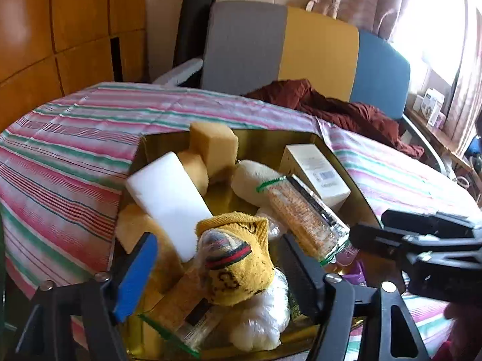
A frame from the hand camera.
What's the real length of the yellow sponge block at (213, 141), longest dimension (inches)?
Approximately 3.0 in.
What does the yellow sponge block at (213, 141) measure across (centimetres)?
Probably around 5.2 cm.
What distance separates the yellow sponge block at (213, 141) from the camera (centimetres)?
The camera is 23.2 cm from the yellow sponge block at (213, 141).
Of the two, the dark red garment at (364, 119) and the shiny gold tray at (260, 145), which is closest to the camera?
The shiny gold tray is the nearer one.
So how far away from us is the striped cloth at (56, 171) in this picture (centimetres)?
Estimated at 28.9 cm.
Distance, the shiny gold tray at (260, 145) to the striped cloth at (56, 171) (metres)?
Roughly 0.359 m in a straight line.
